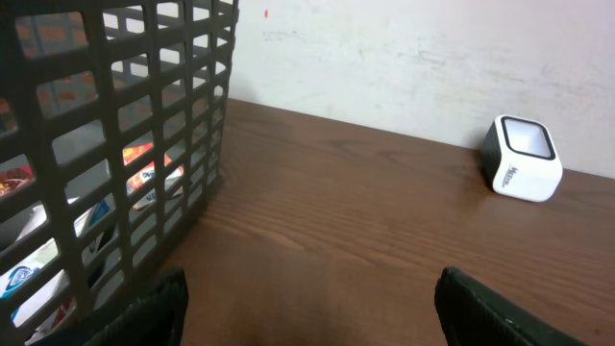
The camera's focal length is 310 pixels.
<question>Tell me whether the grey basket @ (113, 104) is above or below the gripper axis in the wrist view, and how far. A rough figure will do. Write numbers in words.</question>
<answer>up four centimetres</answer>
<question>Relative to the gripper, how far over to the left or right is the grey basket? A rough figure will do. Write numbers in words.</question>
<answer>left nine centimetres</answer>
